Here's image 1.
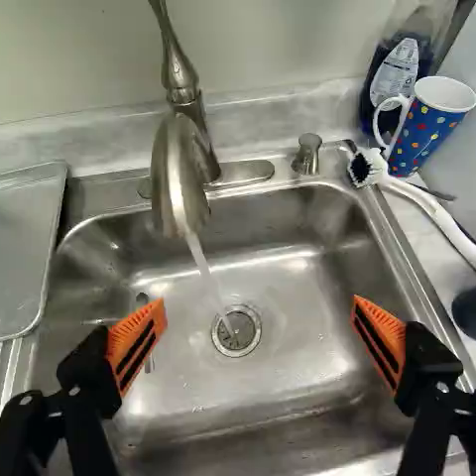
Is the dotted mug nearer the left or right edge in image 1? Right
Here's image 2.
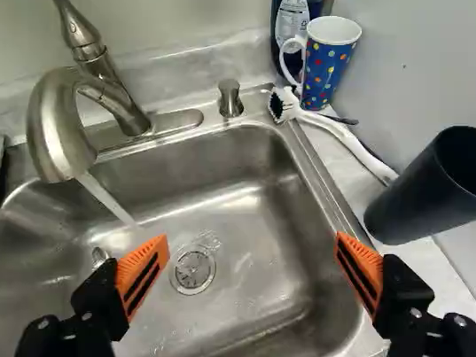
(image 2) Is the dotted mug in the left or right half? Right
